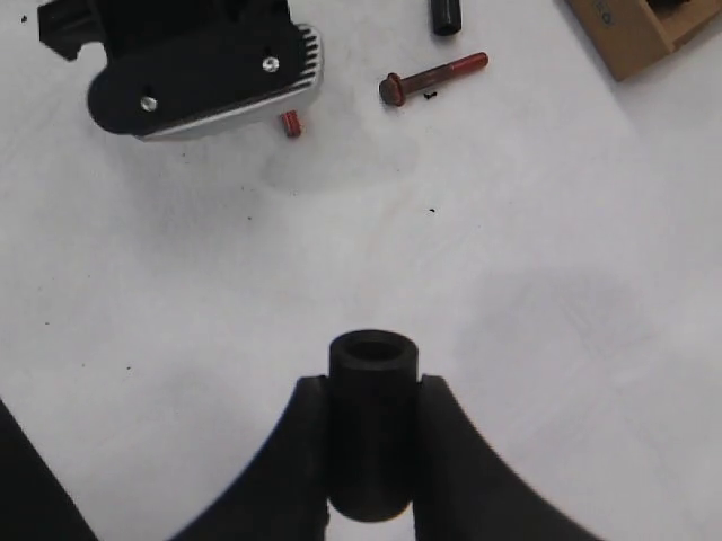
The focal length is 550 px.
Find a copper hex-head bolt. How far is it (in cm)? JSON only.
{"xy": [395, 89], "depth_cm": 34.2}
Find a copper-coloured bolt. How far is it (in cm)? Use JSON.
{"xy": [291, 124], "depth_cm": 33.8}
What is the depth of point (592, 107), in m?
0.385
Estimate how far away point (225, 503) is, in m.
0.074
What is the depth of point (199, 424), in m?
0.326
